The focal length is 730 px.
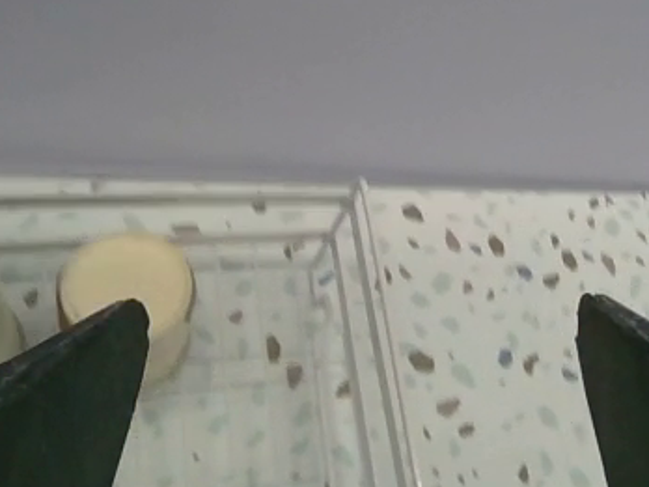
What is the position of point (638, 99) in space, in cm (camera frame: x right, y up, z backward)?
(25.0, 11.4, -55.0)

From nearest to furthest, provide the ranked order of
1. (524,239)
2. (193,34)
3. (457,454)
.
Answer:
1. (193,34)
2. (457,454)
3. (524,239)

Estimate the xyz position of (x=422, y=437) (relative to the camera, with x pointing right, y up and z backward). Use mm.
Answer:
(71, -138, -524)

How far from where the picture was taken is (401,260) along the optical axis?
585mm

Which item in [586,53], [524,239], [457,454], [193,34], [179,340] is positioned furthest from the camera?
[524,239]

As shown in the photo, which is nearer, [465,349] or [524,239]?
[465,349]

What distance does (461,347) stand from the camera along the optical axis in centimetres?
56.3

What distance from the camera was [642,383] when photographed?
0.11 meters

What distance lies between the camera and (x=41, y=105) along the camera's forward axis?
49.2 centimetres

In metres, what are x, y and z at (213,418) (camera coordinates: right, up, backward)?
(-0.071, -0.114, -0.497)

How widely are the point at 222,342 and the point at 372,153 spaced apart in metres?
0.19

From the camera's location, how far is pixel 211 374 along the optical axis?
0.51m

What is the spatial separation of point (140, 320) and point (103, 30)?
324 mm

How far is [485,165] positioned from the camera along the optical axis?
24.26 inches

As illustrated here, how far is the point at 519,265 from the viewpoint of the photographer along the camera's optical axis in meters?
0.61

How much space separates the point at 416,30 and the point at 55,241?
0.29 metres

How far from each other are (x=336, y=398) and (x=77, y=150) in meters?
0.26

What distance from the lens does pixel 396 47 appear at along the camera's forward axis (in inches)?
18.38

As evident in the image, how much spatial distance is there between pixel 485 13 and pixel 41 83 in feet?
0.93

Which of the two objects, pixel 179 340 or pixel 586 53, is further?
pixel 586 53

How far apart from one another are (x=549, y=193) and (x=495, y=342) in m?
0.17

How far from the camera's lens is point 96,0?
411 millimetres

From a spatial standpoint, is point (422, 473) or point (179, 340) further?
point (422, 473)
